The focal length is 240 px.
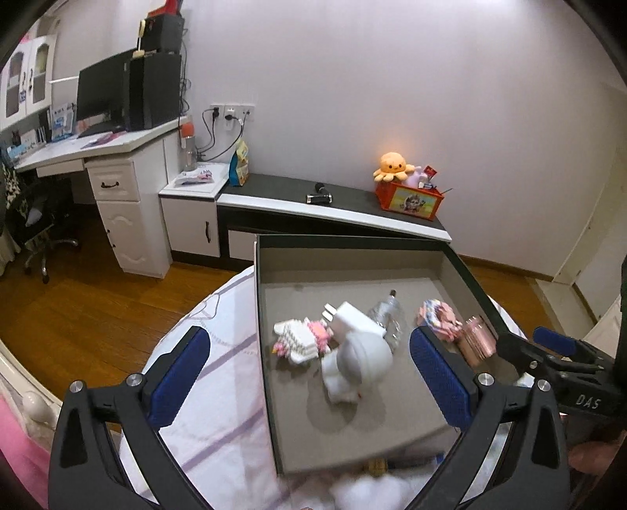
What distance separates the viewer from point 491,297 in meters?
1.44

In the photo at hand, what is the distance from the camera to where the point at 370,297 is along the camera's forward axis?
0.970 feet

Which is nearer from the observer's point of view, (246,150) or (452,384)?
(452,384)

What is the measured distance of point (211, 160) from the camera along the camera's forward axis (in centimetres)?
122.6

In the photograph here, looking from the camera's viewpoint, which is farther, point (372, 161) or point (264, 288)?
point (372, 161)

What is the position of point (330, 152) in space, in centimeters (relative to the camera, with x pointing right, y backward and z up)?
(11.9, -121.1, 57.0)

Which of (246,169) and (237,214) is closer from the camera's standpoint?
(237,214)

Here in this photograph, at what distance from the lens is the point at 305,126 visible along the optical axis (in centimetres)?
112.5

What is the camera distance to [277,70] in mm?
920

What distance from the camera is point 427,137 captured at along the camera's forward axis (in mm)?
1112

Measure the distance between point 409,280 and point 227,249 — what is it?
1023 mm

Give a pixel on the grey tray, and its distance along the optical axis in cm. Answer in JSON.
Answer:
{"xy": [353, 271], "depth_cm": 31.6}

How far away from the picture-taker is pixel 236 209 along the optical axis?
3.395 feet

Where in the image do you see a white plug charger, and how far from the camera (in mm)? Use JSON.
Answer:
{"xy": [353, 320], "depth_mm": 215}

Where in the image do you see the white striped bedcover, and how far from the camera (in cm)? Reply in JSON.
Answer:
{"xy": [220, 396], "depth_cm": 17.7}

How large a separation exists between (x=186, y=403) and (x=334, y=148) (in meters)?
1.28

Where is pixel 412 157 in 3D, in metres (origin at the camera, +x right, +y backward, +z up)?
(0.595, -1.204, 0.571)

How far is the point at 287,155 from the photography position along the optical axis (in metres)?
1.23

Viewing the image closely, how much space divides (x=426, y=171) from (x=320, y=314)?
4.274 feet

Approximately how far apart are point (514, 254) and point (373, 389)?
2330mm
